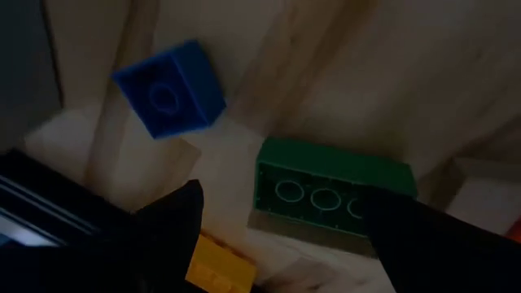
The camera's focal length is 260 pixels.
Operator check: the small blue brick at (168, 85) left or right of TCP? left
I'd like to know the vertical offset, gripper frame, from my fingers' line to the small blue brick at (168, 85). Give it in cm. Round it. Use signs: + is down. -4
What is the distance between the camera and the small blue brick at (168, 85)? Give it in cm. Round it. 10
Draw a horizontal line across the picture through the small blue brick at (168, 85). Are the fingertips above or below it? below
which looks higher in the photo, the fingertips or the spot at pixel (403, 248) the fingertips
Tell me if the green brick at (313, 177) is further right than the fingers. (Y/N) Y
